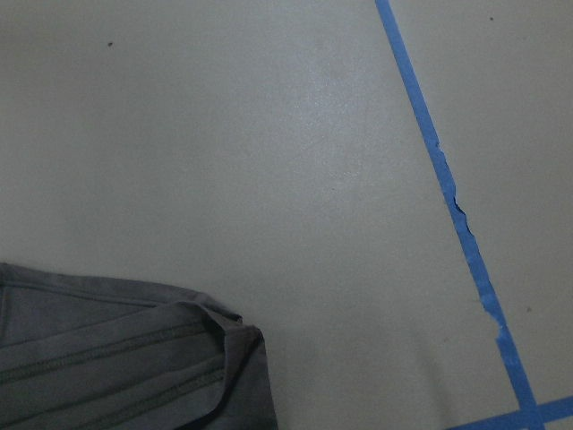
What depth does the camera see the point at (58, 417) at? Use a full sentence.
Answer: The point at (58, 417) appears at a camera distance of 250 millimeters.
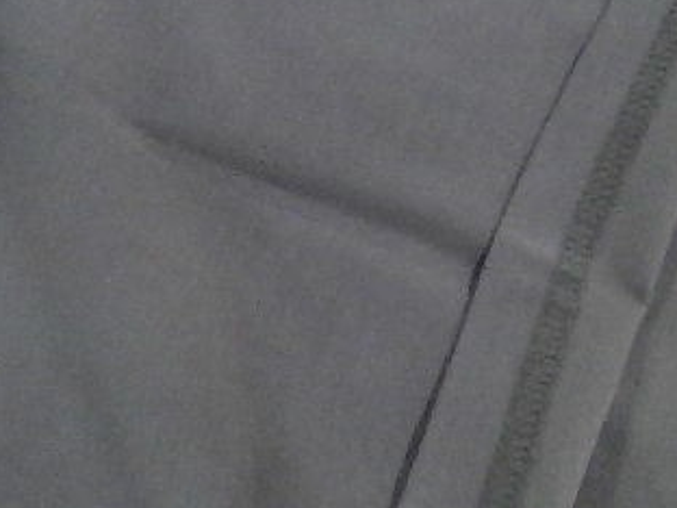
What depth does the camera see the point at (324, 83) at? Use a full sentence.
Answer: The point at (324, 83) appears at a camera distance of 225 millimeters.
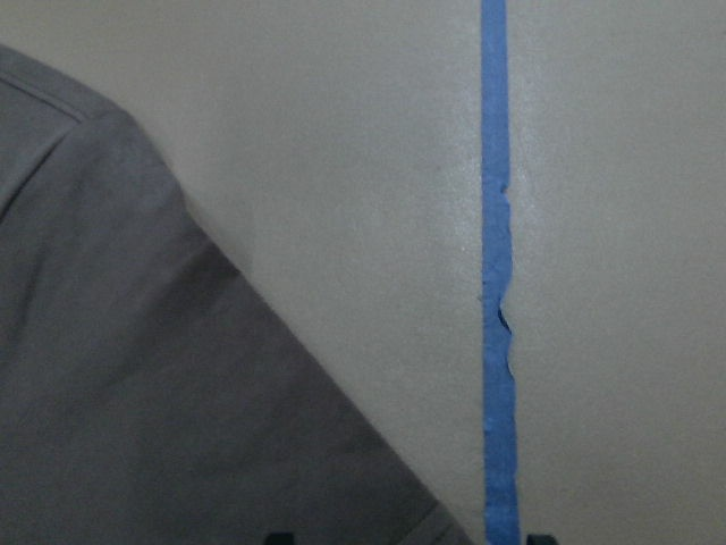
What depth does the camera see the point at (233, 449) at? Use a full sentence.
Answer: The point at (233, 449) appears at a camera distance of 169 millimeters.
